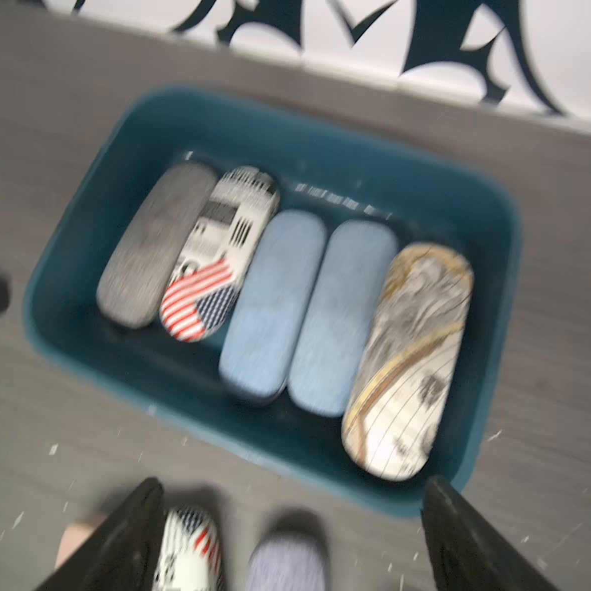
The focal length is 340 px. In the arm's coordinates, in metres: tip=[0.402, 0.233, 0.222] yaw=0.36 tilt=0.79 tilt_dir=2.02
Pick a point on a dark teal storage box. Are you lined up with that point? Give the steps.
Dark teal storage box: at (45, 290)
Where the gripper would land if lowered straight down: (321, 448)
Offset right in the image ≈ -0.214 m
Offset up in the image ≈ 0.110 m
Image right, in the arm's axes = (cos(yaw), sin(yaw)) = (cos(0.36), sin(0.36)) = (0.936, 0.352)
Image up, in the arm's axes = (-sin(yaw), cos(yaw)) = (-0.352, 0.936)
Move = offset right × image right + offset up × image up = -0.214 × (0.936, 0.352) + 0.110 × (-0.352, 0.936) = (-0.239, 0.028) m
Goal = tip + move = (0.402, 0.233) + (-0.239, 0.028) = (0.163, 0.261) m
Length of the move = √((-0.239)² + 0.028²) = 0.241 m
Lined up (within 0.02 m)? 0.241 ≥ 0.02, so no
